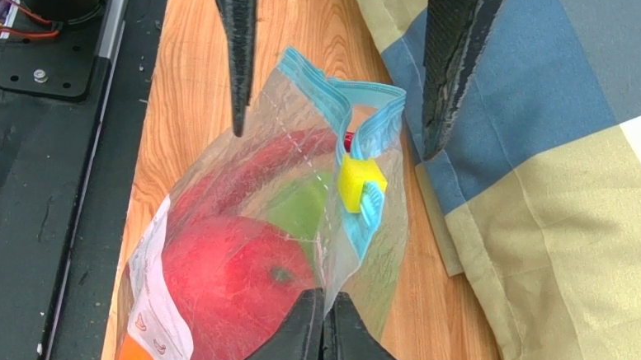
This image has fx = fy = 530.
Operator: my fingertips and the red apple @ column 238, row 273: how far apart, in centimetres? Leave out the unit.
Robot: 5.4
